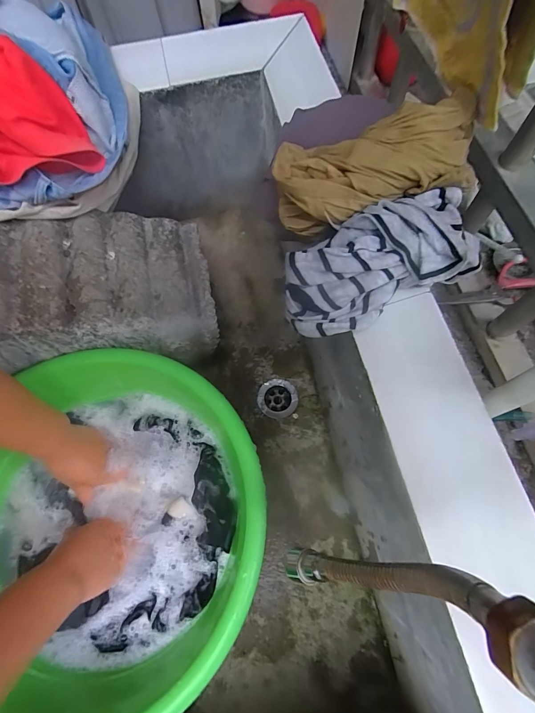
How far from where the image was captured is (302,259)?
0.28 metres

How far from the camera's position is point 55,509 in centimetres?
43.6

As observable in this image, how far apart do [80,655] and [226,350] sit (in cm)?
40.9

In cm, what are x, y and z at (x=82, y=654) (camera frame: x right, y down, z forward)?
(-20.2, 32.4, 36.9)

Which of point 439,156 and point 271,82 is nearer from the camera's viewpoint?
point 439,156

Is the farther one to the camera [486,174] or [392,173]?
[486,174]

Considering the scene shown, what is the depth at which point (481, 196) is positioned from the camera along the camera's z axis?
0.36 metres

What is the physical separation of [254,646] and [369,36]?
37.51 inches

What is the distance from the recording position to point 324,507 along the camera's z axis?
0.47 m

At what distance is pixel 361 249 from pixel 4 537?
532 millimetres

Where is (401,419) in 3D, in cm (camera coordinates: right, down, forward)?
(10.6, 5.0, 26.7)

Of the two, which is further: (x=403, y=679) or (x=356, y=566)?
(x=403, y=679)

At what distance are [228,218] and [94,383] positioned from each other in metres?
0.39

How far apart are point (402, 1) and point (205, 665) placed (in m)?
0.69

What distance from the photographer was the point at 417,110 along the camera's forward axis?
25.4 centimetres

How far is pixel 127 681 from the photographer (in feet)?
1.13

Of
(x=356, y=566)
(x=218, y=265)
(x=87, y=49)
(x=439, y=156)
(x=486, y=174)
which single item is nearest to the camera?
(x=356, y=566)

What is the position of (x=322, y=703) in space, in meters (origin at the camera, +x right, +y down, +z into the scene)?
(0.063, 0.398, 0.389)

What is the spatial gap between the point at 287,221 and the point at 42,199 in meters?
0.31

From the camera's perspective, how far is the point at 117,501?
16.87 inches

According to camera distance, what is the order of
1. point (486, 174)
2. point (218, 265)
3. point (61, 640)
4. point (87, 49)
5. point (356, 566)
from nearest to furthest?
point (356, 566)
point (486, 174)
point (61, 640)
point (87, 49)
point (218, 265)

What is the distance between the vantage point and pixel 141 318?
1.397ft

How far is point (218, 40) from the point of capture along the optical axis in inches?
19.00
